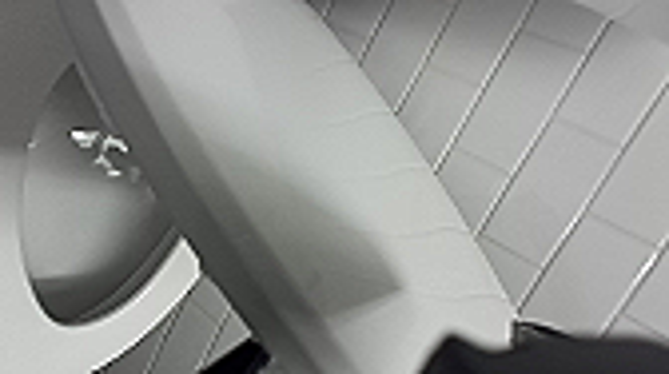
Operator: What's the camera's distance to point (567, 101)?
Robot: 0.436 meters
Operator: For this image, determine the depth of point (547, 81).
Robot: 0.442 meters
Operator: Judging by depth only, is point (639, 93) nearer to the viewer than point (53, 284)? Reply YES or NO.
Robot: NO
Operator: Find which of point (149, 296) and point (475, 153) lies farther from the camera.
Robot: point (475, 153)
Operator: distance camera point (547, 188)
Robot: 0.444 meters
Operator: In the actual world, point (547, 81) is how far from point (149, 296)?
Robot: 0.532 meters
